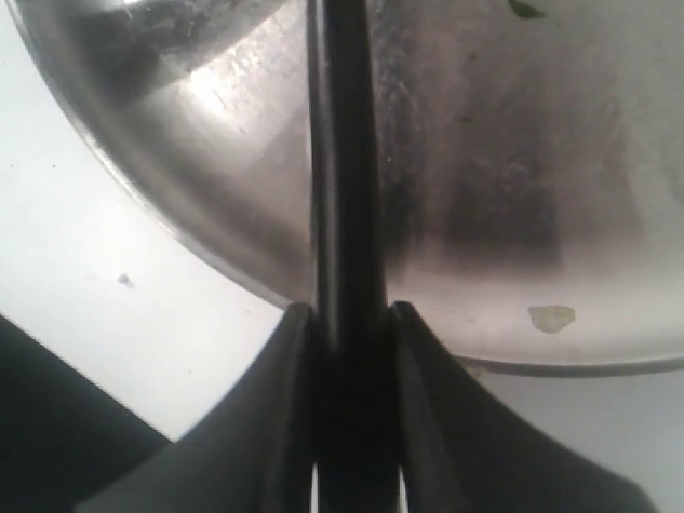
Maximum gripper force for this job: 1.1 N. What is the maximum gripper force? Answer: The maximum gripper force is 1.1 N.
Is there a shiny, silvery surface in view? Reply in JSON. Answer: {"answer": "yes"}
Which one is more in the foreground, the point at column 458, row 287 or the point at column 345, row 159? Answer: point at column 345, row 159
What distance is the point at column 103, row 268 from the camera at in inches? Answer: 6.6
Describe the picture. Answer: A black gripper holds a long dark rod-like object over a shiny, round-edged metal dish or pan with small green bits in it, on a pale surface.
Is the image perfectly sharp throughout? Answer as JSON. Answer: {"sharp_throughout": false}
